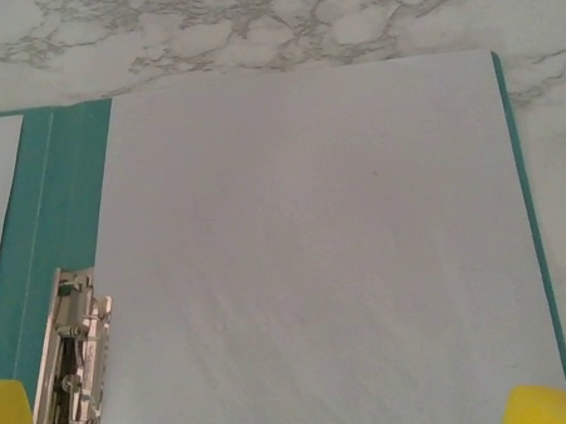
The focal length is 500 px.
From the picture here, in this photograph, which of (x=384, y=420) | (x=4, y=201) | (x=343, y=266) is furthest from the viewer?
(x=4, y=201)

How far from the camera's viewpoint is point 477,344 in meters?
0.21

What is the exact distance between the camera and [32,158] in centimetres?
28.4

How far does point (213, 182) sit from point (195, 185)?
10 millimetres

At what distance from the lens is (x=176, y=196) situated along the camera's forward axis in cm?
26.1

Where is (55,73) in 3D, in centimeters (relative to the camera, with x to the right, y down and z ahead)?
(-14.4, -8.8, 30.7)

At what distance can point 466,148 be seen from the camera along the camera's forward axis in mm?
246

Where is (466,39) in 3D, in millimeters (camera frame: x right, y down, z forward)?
(98, -93, 269)

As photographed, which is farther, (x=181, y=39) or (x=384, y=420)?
(x=181, y=39)

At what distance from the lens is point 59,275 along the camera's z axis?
9.95 inches

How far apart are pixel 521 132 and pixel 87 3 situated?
0.28 meters

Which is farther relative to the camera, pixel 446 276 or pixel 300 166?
pixel 300 166

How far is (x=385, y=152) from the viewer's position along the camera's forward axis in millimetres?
252

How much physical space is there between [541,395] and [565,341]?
14.6 cm

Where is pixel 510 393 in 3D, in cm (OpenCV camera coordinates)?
(9.3, 7.4, 20.4)

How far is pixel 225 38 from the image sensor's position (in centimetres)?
29.6

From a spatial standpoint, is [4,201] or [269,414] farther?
[4,201]

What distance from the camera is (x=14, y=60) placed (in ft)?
1.04

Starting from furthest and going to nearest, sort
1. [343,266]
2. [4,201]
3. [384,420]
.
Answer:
[4,201], [343,266], [384,420]

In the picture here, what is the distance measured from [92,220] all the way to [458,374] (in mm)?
196

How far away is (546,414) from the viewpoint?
8.1 cm

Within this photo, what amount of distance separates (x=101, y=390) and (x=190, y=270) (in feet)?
0.23

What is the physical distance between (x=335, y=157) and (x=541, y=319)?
0.12 meters
